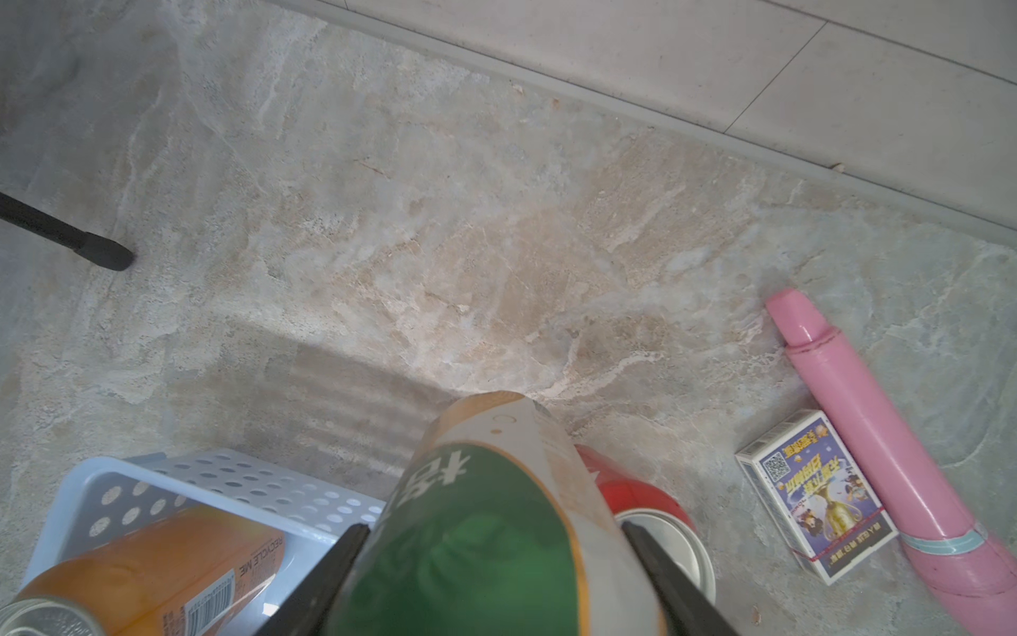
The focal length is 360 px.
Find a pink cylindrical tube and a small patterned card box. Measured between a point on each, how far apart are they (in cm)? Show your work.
Pink cylindrical tube: at (880, 441), depth ≈ 23.2 cm
Small patterned card box: at (814, 495), depth ≈ 23.6 cm
Offset in the image plane ≈ 5.2 cm
Depth offset = 23.6 - 23.2 = 0.4 cm
Straight-line distance = √(offset in the image plane² + depth offset²) = √(5.2² + 0.4²) = 5.2 cm
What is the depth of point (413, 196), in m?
0.276
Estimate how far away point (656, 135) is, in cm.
28.5
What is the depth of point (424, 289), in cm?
26.8
